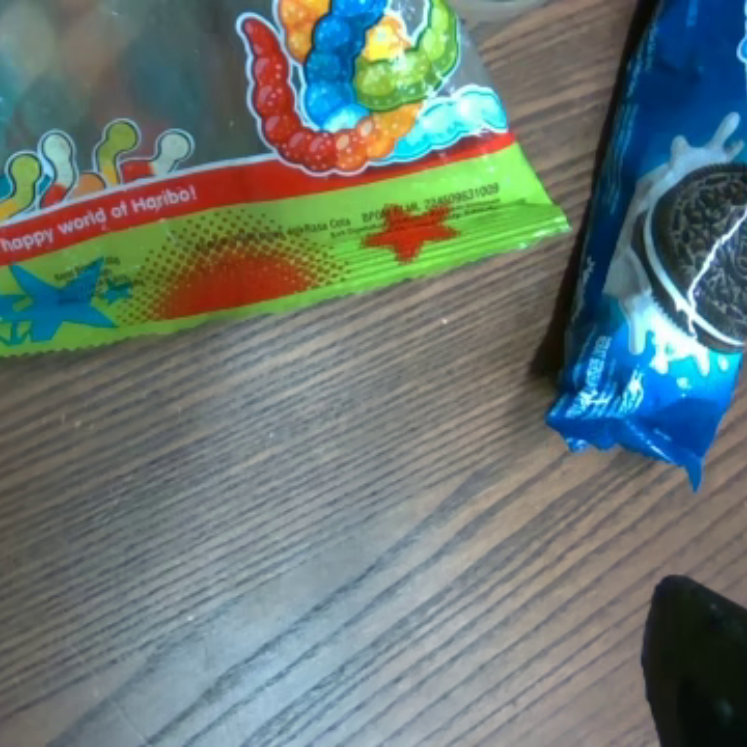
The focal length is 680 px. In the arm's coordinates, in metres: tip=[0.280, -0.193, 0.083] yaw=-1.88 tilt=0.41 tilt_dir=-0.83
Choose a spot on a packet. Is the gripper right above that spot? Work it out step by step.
Packet: pixel (731, 63)
Going straight down, the gripper lands at: (203, 464)
Error right in the picture ≈ 0.133 m
Error up in the picture ≈ 0.107 m
Picture right, in the arm's axes = (cos(yaw), sin(yaw)) = (cos(-1.88), sin(-1.88)) = (-0.304, -0.953)
Picture up, in the arm's axes = (-sin(yaw), cos(yaw)) = (0.953, -0.304)
Move = error right * picture right + error up * picture up = 0.133 * (-0.304, -0.953) + 0.107 * (0.953, -0.304) = (0.062, -0.159) m
Target = tip + move = (0.280, -0.193) + (0.062, -0.159) = (0.342, -0.352) m
Distance to move = sqrt(0.062^2 + (-0.159)^2) = 0.171 m
Lined up (within 0.02 m)? 0.171 >= 0.02, so no
